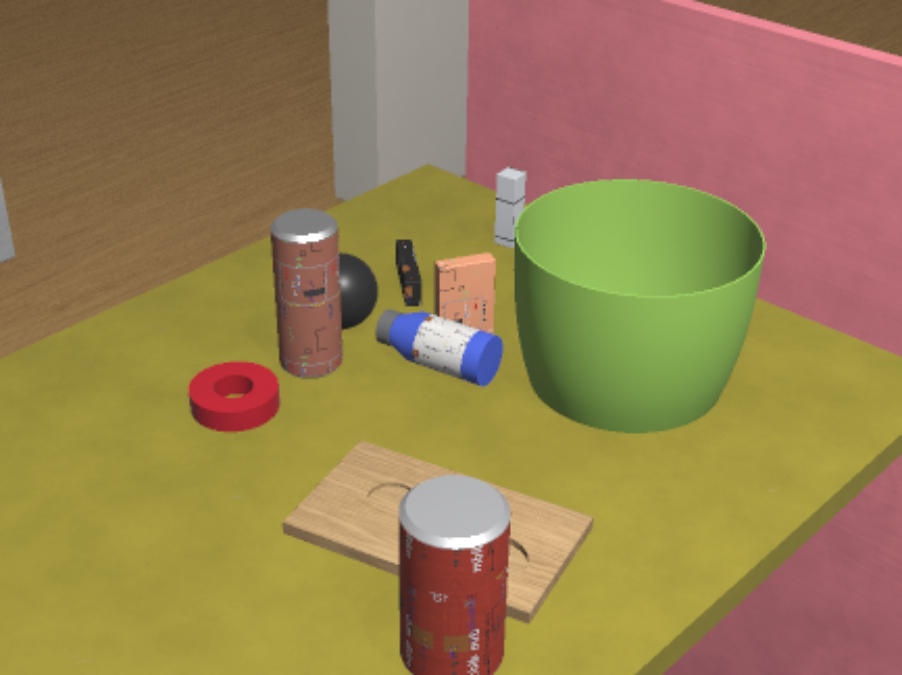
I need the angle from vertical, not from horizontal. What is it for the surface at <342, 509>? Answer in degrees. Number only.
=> 90
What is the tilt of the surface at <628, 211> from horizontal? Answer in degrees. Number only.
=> 88
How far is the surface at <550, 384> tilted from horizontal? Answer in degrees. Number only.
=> 77
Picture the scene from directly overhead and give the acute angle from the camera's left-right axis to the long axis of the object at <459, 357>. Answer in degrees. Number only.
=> 31
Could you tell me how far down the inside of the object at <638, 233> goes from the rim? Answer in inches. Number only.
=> 5.1
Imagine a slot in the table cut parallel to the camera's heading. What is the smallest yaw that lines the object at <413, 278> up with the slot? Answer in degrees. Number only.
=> 9
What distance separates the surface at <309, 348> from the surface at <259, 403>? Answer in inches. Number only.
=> 2.7
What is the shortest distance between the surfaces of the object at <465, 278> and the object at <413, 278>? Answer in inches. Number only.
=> 2.1
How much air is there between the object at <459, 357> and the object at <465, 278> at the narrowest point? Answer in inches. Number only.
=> 0.2
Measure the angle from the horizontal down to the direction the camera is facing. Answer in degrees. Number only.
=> 32
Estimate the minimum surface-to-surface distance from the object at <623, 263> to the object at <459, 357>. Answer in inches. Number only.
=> 0.6
